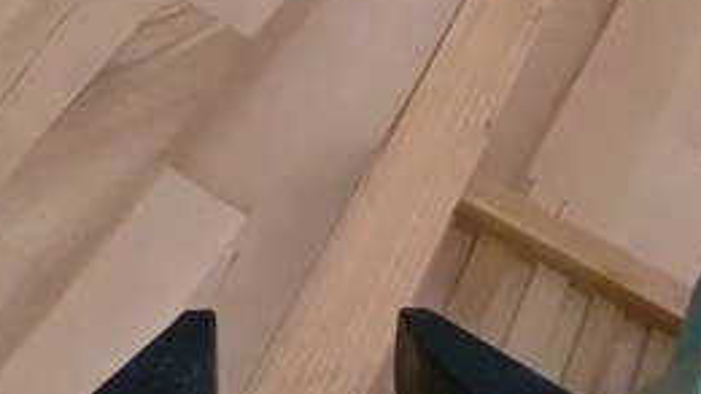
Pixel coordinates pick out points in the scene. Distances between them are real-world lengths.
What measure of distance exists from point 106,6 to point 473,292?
0.207 metres

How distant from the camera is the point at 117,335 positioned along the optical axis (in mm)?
330

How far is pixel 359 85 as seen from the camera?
40.9 centimetres

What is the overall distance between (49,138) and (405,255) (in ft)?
0.728

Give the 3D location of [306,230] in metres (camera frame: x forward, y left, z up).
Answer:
(0.370, 0.020, -0.014)

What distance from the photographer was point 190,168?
1.206ft

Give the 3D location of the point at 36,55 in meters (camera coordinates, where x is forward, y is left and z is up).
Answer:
(0.372, 0.139, 0.063)

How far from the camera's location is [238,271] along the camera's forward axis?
1.162 feet

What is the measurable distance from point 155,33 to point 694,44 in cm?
27.4

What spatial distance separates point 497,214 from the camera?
14.83 inches

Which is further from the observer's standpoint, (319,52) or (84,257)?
(319,52)

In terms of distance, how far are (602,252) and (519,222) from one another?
0.124 ft

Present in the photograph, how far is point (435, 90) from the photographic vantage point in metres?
0.206

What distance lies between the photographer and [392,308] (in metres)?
0.181

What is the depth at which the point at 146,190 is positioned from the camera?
359 mm

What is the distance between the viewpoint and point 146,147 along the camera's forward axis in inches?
14.44

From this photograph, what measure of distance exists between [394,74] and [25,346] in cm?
20.7

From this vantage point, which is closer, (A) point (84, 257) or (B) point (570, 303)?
(A) point (84, 257)

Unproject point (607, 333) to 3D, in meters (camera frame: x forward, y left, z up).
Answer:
(0.383, -0.105, -0.057)

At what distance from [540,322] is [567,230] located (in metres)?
0.040
